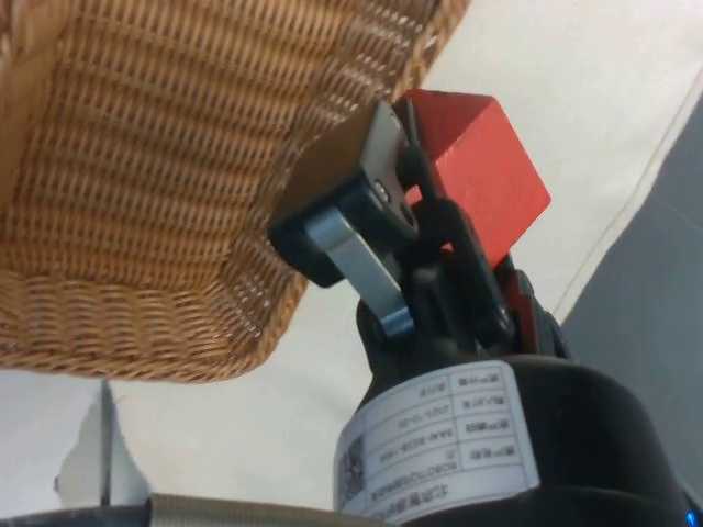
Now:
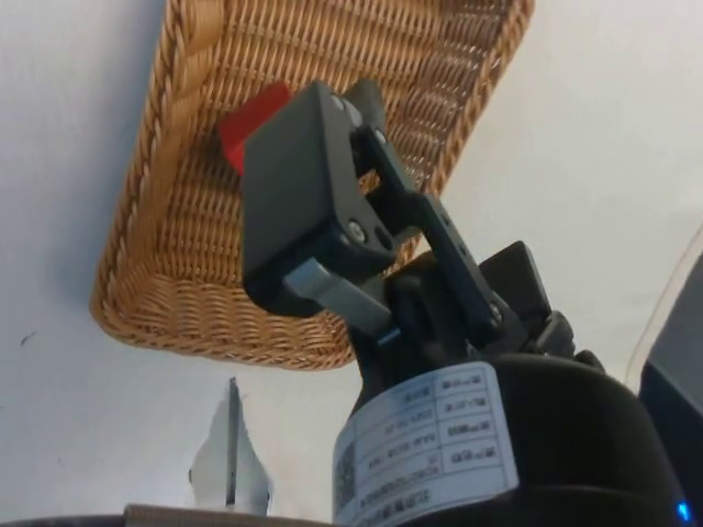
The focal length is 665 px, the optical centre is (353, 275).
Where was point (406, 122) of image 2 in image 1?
[321, 98]
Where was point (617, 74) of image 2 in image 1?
[555, 52]
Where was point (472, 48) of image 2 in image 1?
[403, 19]
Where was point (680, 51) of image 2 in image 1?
[622, 29]
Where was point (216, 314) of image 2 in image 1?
[82, 320]
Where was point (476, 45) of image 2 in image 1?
[408, 16]
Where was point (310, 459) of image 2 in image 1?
[197, 457]
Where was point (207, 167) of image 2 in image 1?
[66, 142]
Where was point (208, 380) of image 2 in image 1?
[74, 384]
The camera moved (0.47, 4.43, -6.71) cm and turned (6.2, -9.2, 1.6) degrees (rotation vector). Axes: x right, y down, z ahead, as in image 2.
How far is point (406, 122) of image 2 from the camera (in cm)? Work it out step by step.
Match in image 1: (321, 98)
Lens distortion: small
Corrected for the turn = (321, 98) rotated by (-6.2, 9.2, -1.6) degrees = (424, 172)
Parallax in y = 172 - 122 = 50 px
Pixels from centre = 172 - 275 = -103 px
Depth = (focal length * move down - pixels from centre * move ahead) / parallax = (665 * 4.43 - (-103) * (-6.71)) / 50 = (2945.95 - 691.13) / 50 = 2254.82 / 50 = 45.1 cm
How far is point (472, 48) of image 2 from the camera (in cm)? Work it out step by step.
Match in image 1: (403, 19)
Lens distortion: small
Corrected for the turn = (403, 19) rotated by (-6.2, 9.2, -1.6) degrees = (503, 91)
Parallax in y = 91 - 48 = 43 px
Pixels from centre = 91 - 275 = -184 px
Depth = (focal length * move down - pixels from centre * move ahead) / parallax = (665 * 4.43 - (-184) * (-6.71)) / 43 = (2945.95 - 1234.64) / 43 = 1711.31 / 43 = 39.8 cm
